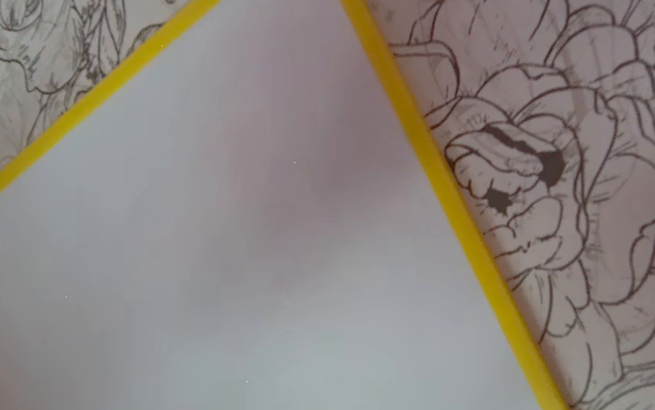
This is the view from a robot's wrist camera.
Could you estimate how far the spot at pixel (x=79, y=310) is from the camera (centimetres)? 20.6 centimetres
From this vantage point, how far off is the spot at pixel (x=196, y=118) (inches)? 6.9 inches
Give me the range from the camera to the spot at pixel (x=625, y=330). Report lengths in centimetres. 11.5 centimetres
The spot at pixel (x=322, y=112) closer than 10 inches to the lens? Yes
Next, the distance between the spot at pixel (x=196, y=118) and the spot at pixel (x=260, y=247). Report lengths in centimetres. 4.4 centimetres
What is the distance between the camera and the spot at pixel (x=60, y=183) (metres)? 0.205 metres
